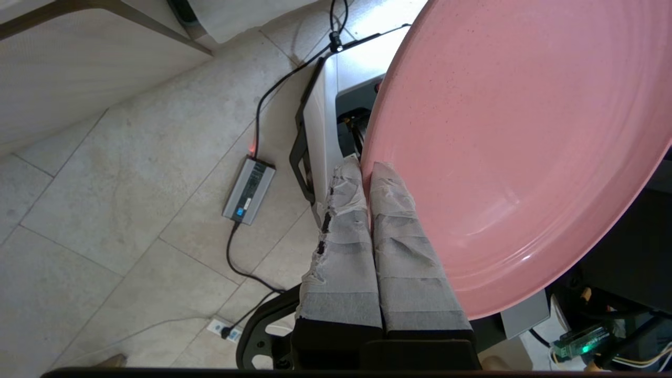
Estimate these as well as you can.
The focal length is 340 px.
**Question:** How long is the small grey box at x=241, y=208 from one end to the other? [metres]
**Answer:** I'd guess 0.213 m.

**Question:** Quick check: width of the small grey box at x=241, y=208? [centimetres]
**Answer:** Close to 9.8 cm.

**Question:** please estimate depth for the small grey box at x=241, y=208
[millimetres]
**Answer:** 1099 mm from the camera.

